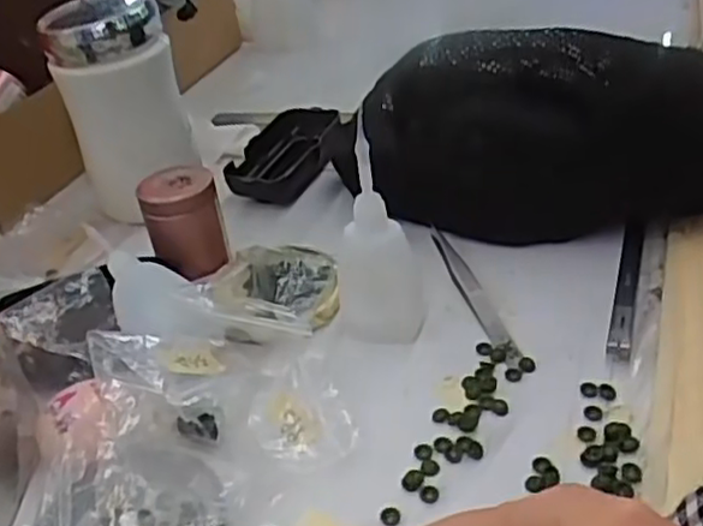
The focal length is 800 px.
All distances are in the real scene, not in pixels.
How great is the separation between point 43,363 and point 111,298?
0.162ft

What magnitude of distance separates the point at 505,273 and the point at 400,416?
0.126 m

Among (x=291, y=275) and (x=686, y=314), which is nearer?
(x=686, y=314)

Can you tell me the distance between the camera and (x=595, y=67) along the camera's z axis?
17.54 inches

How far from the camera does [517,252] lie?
0.477 metres

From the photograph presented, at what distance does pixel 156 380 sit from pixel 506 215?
8.80 inches

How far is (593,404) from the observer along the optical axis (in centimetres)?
36.8

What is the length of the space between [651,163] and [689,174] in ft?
0.091

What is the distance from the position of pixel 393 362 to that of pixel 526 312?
7.8 cm

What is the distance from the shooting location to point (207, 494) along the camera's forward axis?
34.6cm

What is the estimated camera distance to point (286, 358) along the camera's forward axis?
416 millimetres

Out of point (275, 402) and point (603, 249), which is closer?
point (275, 402)

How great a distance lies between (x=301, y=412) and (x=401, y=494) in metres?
0.067

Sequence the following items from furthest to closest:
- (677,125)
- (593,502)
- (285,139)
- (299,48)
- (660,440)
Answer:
(299,48) > (285,139) > (677,125) > (660,440) > (593,502)

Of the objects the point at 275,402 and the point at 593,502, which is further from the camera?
the point at 275,402

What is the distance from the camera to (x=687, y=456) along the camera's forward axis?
328mm

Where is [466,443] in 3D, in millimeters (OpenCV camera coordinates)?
(51, 81, 357)

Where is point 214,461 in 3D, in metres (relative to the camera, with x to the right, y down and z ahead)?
(-0.062, 0.089, 0.360)

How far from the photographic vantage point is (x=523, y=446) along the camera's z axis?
0.355 m

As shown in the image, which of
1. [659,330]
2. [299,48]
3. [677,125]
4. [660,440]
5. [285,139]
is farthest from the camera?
[299,48]

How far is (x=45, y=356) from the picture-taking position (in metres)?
0.409

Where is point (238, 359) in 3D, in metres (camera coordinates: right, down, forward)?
(-0.057, 0.049, 0.406)

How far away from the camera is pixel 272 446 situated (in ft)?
1.212
